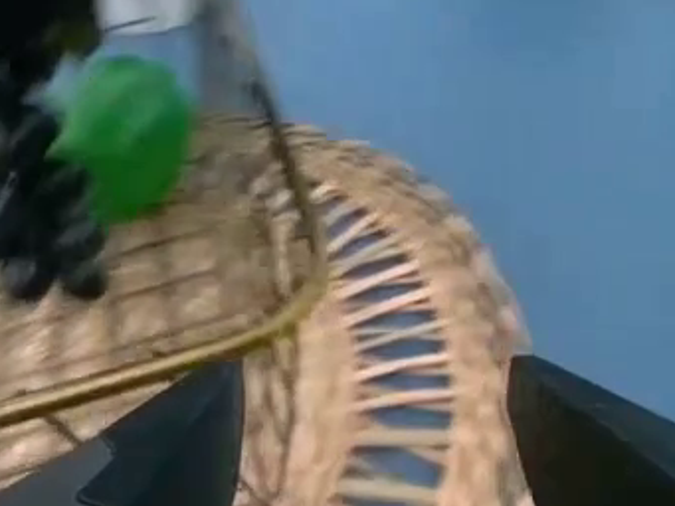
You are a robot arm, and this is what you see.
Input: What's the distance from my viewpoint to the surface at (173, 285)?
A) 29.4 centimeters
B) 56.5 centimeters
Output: A)
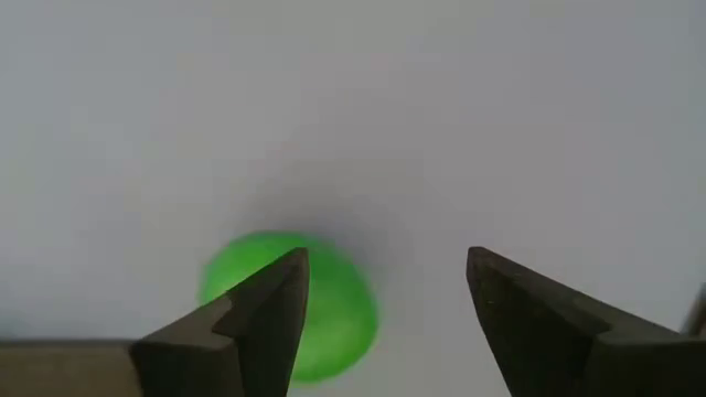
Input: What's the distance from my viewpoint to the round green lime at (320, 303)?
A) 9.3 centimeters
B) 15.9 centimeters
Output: B)
